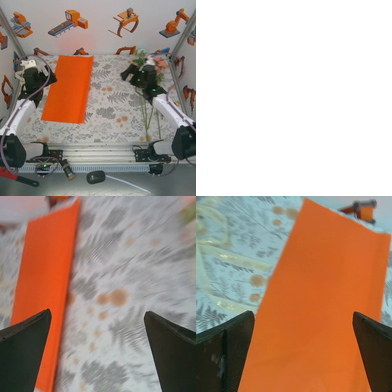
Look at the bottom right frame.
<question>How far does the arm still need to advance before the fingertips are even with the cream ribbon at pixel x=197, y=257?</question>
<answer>186 millimeters</answer>
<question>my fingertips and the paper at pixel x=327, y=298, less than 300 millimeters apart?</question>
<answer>yes</answer>
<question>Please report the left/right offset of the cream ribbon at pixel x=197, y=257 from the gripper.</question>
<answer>left by 221 millimeters</answer>
